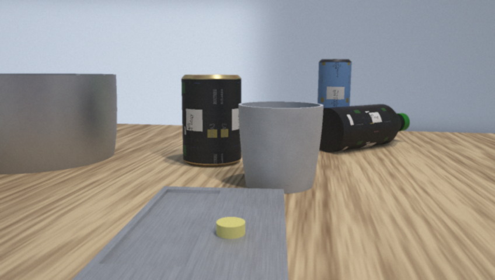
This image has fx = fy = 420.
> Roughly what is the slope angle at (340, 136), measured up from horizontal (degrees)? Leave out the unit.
89
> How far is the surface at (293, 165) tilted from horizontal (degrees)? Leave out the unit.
83
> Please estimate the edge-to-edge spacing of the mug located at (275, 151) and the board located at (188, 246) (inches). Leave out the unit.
0.5
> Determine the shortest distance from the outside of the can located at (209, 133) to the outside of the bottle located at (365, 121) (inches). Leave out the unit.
5.1
